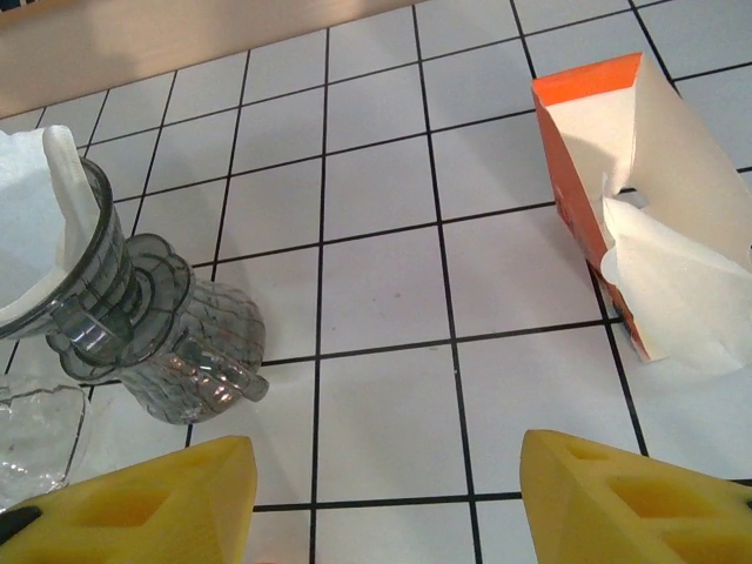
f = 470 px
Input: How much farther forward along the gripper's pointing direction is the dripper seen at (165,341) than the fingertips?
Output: Estimated 6.0 inches.
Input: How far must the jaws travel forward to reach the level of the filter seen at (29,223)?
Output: It's 6.7 inches.
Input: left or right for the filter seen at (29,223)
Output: Going by the photo, left.
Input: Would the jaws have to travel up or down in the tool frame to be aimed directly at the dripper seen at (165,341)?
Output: For pointing at the dripper seen at (165,341), the required vertical shift in the end effector's frame is down.
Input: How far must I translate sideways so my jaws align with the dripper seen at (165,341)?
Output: 4.8 inches to the left to line up with the dripper seen at (165,341).
